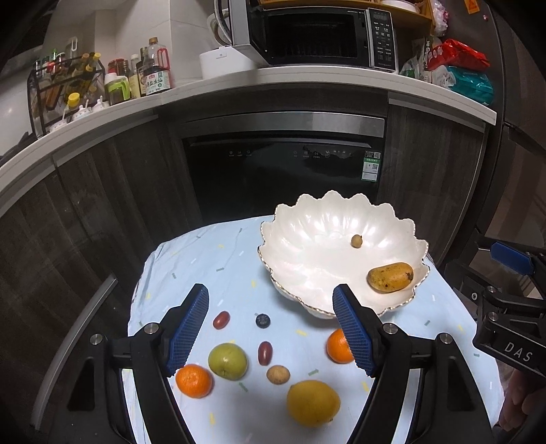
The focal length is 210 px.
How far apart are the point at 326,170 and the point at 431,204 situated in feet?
1.105

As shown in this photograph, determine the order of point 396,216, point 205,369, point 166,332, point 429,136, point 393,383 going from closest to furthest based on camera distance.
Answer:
point 393,383
point 166,332
point 205,369
point 429,136
point 396,216

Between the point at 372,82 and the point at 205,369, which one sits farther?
the point at 372,82

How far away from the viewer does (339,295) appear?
4.20 inches

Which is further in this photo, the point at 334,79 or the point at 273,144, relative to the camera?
the point at 273,144

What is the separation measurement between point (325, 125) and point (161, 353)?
522 mm

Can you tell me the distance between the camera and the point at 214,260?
38.7 cm

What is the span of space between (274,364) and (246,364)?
0.137 feet

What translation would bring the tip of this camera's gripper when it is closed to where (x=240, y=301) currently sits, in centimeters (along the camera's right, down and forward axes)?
(-4.7, 7.3, 18.5)

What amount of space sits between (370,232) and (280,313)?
0.790 ft

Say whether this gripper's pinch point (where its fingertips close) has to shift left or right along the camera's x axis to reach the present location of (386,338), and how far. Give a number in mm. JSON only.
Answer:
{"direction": "right", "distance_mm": 46}

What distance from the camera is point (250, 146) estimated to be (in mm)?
540

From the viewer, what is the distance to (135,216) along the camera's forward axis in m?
0.503

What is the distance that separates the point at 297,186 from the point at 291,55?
46.1 centimetres

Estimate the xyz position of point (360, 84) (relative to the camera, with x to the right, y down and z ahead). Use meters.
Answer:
(0.193, -0.320, 0.338)

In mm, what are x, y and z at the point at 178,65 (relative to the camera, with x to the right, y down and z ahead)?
(-342, -619, 532)

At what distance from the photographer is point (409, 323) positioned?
0.245 metres

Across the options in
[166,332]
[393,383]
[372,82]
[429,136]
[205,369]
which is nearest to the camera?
[393,383]

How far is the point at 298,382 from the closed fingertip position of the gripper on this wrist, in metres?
0.174

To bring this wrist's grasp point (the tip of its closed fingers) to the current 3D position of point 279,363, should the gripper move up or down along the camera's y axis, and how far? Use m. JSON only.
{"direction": "down", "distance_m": 0.135}

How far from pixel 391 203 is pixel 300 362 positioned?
489mm

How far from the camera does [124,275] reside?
18.77 inches

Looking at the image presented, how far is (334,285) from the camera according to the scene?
31.7 cm

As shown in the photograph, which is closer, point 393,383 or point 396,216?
point 393,383

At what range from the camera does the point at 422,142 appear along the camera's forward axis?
15.24 inches

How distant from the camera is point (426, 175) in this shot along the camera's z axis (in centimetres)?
43.4

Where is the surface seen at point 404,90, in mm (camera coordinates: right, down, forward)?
(293, -310, 308)
